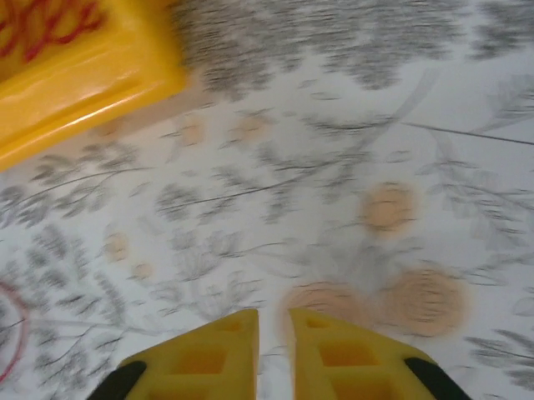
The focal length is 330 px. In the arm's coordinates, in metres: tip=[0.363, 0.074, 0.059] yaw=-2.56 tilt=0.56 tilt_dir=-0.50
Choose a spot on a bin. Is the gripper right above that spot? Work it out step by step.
Bin: pixel (75, 75)
Where the gripper would land: (302, 288)
Offset right in the image ≈ -0.075 m
Offset up in the image ≈ 0.084 m
Image right, in the arm's axes = (cos(yaw), sin(yaw)) = (cos(-2.56), sin(-2.56)) = (-0.836, -0.549)
Image up, in the arm's axes = (-sin(yaw), cos(yaw)) = (0.549, -0.836)
Move = offset right × image right + offset up × image up = -0.075 × (-0.836, -0.549) + 0.084 × (0.549, -0.836) = (0.109, -0.029) m
Goal = tip + move = (0.363, 0.074) + (0.109, -0.029) = (0.472, 0.045) m
Length of the move = √(0.109² + (-0.029)²) = 0.113 m
Lined up (within 0.02 m)? 0.113 ≥ 0.02, so no
